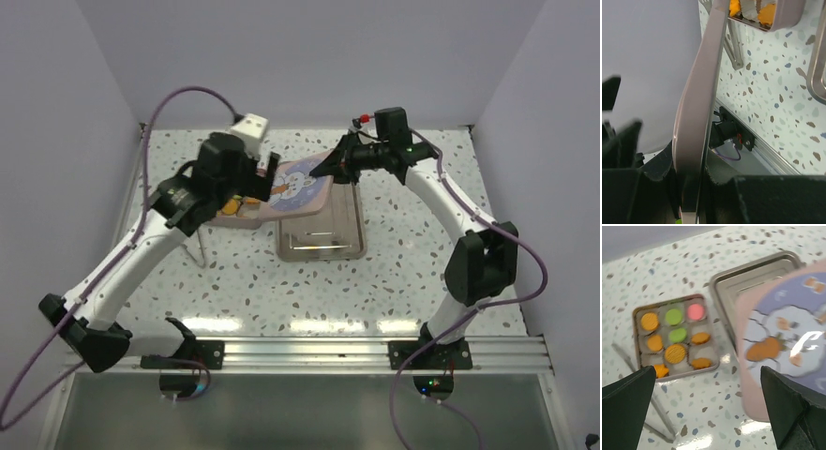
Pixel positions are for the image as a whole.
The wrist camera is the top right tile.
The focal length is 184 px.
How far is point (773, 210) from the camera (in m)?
0.029
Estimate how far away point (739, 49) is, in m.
0.480
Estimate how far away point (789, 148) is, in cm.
43.9
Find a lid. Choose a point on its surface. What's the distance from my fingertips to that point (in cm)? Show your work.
Where the fingertips would meet: at (688, 137), depth ≈ 14.9 cm
Lid: at (698, 102), depth ≈ 7.7 cm
Ahead = object depth − fingertip depth = 7.7 − 14.9 = -7.2 cm
Right of the fingertips ≈ 0.5 cm
Down from the fingertips ≈ -2.3 cm
Straight-line distance = √(ahead² + right² + down²) = √((-7.2)² + 0.5² + (-2.3)²) = 7.6 cm
